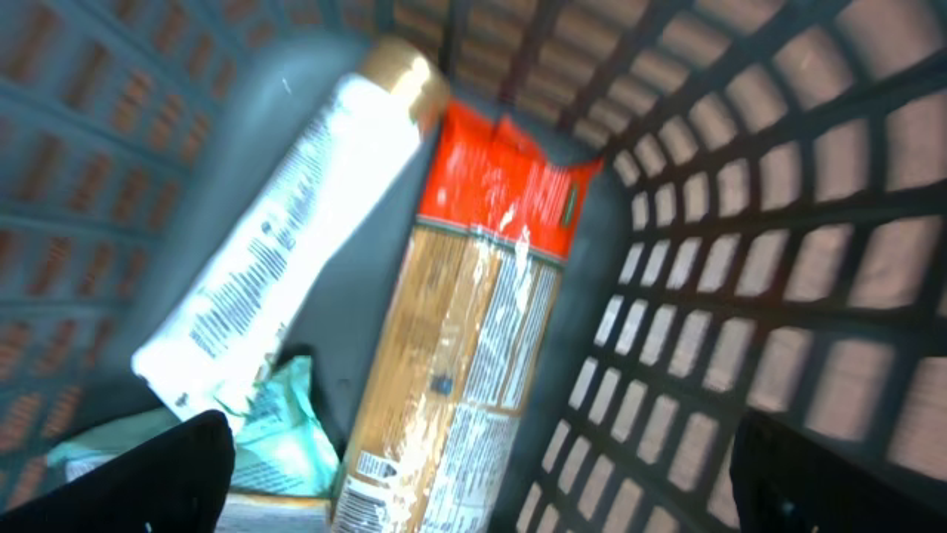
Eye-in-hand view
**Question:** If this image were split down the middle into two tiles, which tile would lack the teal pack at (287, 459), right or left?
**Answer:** right

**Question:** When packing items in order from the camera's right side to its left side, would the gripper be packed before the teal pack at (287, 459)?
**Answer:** yes

